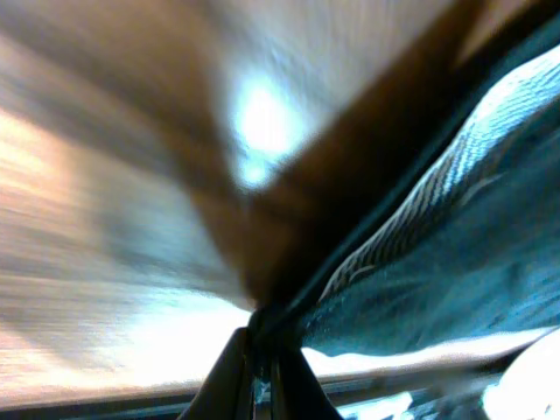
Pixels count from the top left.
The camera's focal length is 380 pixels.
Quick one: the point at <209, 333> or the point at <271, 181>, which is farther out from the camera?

The point at <209, 333>.

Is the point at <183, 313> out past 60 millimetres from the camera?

Yes.

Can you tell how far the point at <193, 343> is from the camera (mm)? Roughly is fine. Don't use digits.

One hundred eighteen millimetres.

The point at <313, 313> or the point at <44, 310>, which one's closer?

The point at <44, 310>.

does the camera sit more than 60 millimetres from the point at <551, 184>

Yes.

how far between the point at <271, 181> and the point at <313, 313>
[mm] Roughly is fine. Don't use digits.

Sixty-three millimetres.

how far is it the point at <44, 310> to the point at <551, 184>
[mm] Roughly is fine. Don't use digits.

One hundred thirty-six millimetres.

